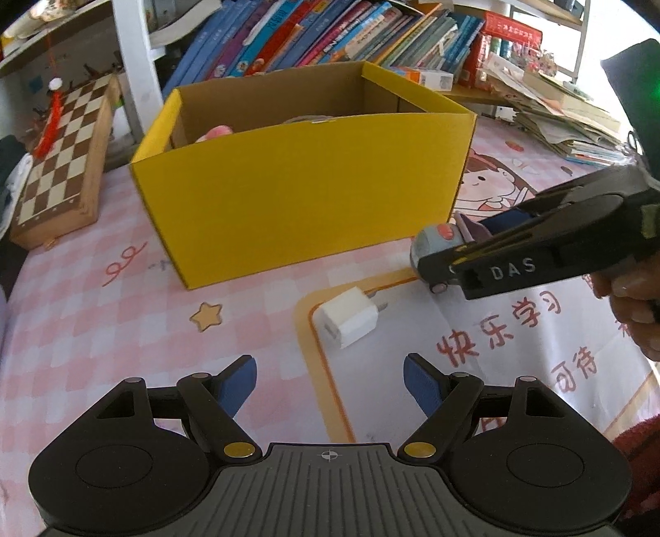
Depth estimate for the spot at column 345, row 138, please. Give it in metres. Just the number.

0.176

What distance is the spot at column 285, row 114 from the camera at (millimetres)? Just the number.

339

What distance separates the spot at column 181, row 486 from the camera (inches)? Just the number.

1.8

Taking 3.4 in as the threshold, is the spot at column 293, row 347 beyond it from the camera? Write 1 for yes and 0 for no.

1

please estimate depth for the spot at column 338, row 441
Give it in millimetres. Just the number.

163

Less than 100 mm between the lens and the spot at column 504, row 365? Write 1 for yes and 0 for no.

0

